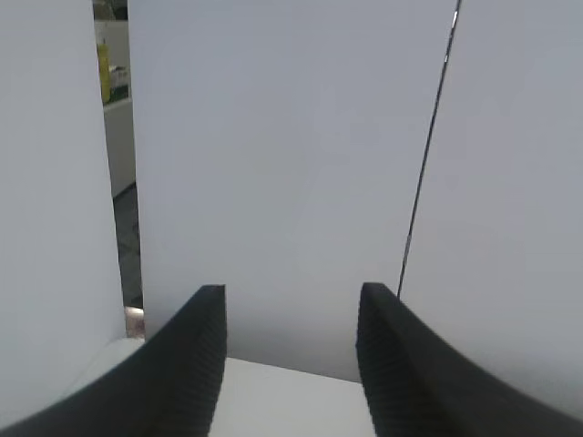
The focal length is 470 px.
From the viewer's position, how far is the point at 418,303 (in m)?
0.68

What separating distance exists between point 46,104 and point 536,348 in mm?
712

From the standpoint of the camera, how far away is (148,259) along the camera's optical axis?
730 millimetres

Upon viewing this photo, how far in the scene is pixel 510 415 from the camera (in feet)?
0.21

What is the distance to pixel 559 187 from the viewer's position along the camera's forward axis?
0.57 meters

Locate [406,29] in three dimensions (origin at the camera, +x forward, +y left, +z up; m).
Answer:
(0.522, -0.124, 0.200)

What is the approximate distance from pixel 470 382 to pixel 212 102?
22.15 inches

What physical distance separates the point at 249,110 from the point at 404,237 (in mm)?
265

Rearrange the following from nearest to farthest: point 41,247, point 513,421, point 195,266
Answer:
point 513,421 → point 41,247 → point 195,266

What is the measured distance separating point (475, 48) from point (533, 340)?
0.42m

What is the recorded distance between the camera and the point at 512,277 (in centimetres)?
63.7

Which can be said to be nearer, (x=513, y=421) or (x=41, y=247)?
(x=513, y=421)

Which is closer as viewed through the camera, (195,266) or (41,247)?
(41,247)

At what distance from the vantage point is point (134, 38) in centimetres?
58.0

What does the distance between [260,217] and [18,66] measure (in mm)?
334

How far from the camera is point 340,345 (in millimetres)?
738

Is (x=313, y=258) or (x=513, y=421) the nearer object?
(x=513, y=421)

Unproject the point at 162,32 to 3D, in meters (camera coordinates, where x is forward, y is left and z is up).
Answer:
(0.571, 0.161, 0.215)

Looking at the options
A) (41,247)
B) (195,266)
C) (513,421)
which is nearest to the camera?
(513,421)

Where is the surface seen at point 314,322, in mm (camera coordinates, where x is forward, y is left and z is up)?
(727, -30, -176)

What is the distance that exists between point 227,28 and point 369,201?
27.9 centimetres

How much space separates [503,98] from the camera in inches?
21.13

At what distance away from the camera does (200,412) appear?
0.10 meters
